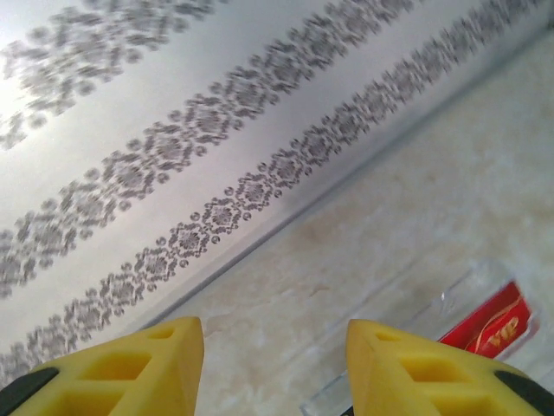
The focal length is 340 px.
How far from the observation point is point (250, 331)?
1.455 feet

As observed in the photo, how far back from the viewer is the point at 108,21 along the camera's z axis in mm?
332

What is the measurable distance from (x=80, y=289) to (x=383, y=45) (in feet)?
1.785

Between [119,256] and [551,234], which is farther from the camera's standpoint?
[119,256]

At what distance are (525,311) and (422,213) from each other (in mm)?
196

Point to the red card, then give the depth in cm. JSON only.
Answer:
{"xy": [486, 319], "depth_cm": 26.6}

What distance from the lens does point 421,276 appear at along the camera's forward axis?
0.397 metres

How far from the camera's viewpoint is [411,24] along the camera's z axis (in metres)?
0.493

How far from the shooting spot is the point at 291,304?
0.445 m

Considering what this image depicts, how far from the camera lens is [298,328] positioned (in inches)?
16.48

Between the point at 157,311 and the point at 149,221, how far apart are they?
0.159 m

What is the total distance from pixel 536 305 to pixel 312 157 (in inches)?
12.94

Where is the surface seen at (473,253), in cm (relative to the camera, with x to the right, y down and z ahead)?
(23.2, 4.9, 38.9)

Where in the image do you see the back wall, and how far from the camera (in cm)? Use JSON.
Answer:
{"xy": [173, 156], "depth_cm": 42.9}

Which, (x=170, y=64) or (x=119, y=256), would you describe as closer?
(x=170, y=64)

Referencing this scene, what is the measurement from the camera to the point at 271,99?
452 mm

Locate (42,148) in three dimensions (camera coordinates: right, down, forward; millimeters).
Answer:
(-244, -66, 360)

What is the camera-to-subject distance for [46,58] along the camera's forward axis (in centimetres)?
32.5

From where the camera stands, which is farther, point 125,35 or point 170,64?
point 170,64
